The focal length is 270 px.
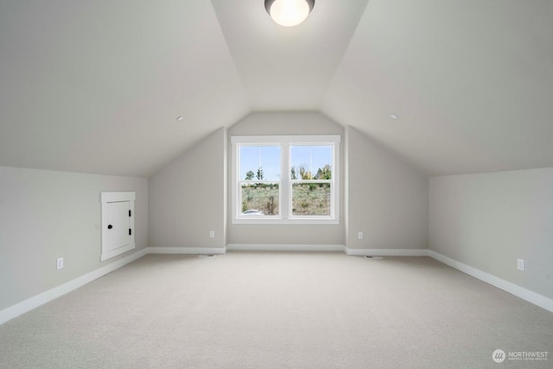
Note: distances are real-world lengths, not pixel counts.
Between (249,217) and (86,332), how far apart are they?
3.04 metres

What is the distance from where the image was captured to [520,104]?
2.01 metres

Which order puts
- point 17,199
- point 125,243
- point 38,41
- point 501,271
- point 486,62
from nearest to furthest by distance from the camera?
point 38,41 < point 486,62 < point 17,199 < point 501,271 < point 125,243

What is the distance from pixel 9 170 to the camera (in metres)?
2.33

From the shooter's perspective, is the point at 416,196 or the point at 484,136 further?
the point at 416,196

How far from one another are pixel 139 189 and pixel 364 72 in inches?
149

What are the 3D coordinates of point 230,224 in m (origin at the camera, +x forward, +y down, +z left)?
(4.90, 0.72, 0.83)

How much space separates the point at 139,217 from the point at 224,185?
1.46 metres

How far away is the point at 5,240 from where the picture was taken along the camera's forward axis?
2.30 m

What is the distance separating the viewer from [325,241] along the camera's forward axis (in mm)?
4822

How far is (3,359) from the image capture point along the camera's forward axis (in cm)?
178

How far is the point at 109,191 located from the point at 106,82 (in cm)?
197

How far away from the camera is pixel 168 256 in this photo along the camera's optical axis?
178 inches

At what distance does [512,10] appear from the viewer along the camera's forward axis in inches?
60.0

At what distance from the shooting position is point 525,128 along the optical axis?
2.21m

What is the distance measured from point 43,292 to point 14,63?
2.16m

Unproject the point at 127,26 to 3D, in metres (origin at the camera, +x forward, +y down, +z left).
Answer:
(1.86, -1.08, 1.02)

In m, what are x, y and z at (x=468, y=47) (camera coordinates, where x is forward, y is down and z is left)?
(1.87, -0.94, -1.33)

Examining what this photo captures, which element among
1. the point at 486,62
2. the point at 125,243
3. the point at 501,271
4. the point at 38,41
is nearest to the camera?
the point at 38,41

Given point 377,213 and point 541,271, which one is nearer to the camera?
point 541,271

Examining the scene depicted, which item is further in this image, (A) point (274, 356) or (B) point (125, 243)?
(B) point (125, 243)

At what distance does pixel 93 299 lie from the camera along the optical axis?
2734mm

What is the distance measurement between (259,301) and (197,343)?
32.6 inches
